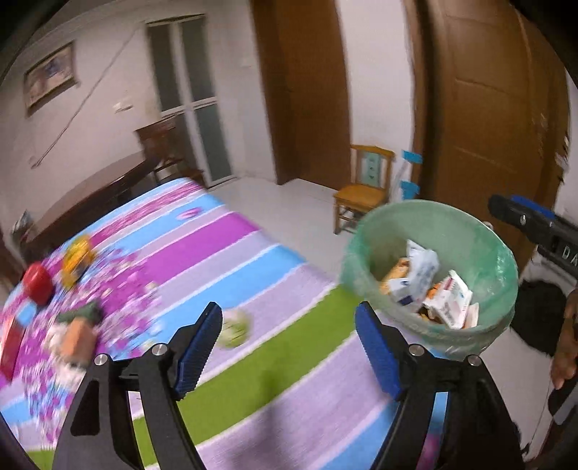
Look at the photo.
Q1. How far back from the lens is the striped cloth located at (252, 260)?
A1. 228mm

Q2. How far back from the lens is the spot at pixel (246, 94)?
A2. 1742mm

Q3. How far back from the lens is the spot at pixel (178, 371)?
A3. 61mm

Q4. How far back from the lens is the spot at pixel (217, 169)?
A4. 2269mm

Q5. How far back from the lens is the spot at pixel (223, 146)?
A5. 2183mm

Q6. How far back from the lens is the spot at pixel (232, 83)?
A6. 1783mm

